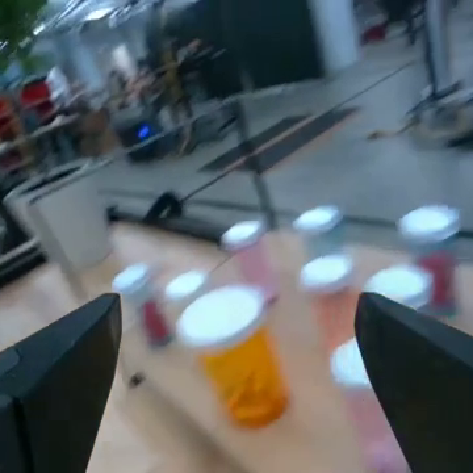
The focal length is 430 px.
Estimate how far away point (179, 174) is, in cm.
429.5
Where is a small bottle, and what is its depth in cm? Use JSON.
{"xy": [220, 327], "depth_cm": 20.6}
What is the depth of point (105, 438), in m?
0.317
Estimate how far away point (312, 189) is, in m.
2.763
